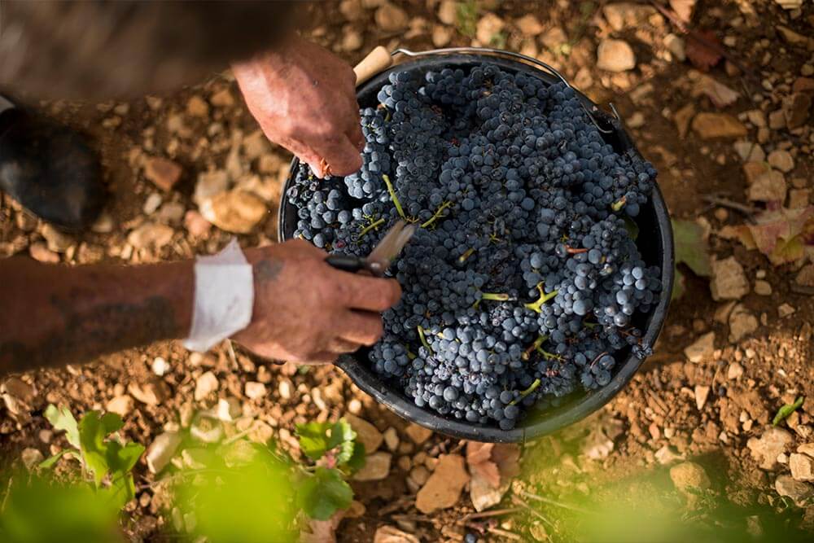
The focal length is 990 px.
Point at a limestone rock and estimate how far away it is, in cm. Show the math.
Pixel: (234, 211)
Edge pixels: (200, 210), (268, 212)
Size in the image = √((268 − 200)² + (212 − 210)²) = 68 px
True size ≈ 7.4 cm
Distance = focal length × true size / size in the image = 990 × 7.4 / 68 = 107.7 cm
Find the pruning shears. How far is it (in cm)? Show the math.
Pixel: (377, 253)
Edge pixels: (337, 269), (414, 232)
Size in the image = √((414 − 337)² + (269 − 232)²) = 85 px
True size ≈ 6.4 cm
Distance = focal length × true size / size in the image = 990 × 6.4 / 85 = 74.5 cm
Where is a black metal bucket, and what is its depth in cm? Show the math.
Pixel: (646, 246)
Edge pixels: (503, 54), (529, 438)
Size in the image = √((529 − 503)² + (438 − 54)²) = 385 px
True size ≈ 31.5 cm
Distance = focal length × true size / size in the image = 990 × 31.5 / 385 = 81.0 cm
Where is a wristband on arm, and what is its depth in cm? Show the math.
Pixel: (221, 297)
Edge pixels: (204, 351), (236, 240)
Size in the image = √((236 − 204)² + (351 − 240)²) = 116 px
True size ≈ 8.1 cm
Distance = focal length × true size / size in the image = 990 × 8.1 / 116 = 69.1 cm
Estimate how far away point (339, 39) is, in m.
1.145
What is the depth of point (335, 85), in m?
0.772
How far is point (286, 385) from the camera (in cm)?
103.4
